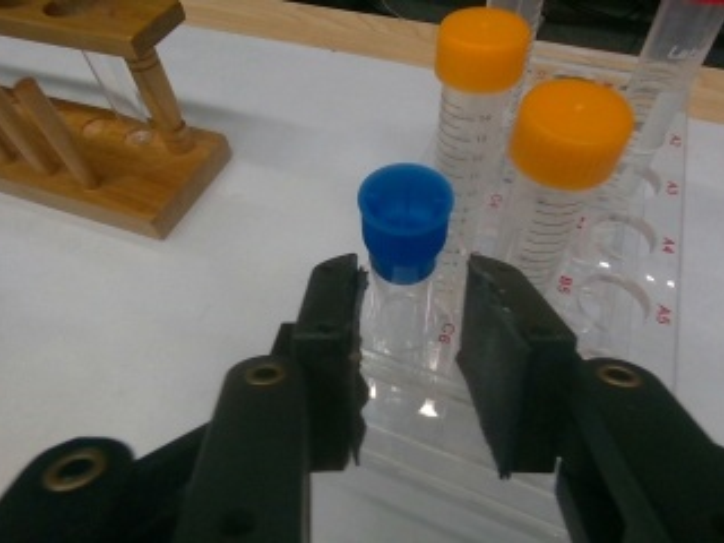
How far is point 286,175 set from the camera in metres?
0.265

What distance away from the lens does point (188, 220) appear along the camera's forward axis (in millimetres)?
248

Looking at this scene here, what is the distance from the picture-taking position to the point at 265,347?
20.1 cm

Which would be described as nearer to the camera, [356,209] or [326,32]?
[356,209]

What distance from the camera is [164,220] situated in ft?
0.773

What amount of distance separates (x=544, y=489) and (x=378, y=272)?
123 mm

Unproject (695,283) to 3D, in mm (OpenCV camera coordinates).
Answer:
(143, 5, 209)

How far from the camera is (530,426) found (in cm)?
7.8

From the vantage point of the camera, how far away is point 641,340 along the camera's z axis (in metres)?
0.194

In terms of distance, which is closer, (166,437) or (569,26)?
(166,437)

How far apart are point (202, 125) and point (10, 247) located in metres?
0.122

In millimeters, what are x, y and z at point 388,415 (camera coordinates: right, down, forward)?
(9, 52, 177)

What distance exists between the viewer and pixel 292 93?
31.1cm

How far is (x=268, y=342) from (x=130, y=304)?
6.8cm

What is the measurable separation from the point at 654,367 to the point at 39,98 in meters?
0.272

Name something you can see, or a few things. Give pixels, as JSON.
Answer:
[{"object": "clear plastic tube rack", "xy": [609, 306]}]

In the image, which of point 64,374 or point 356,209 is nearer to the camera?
point 64,374

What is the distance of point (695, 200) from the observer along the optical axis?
9.39 inches
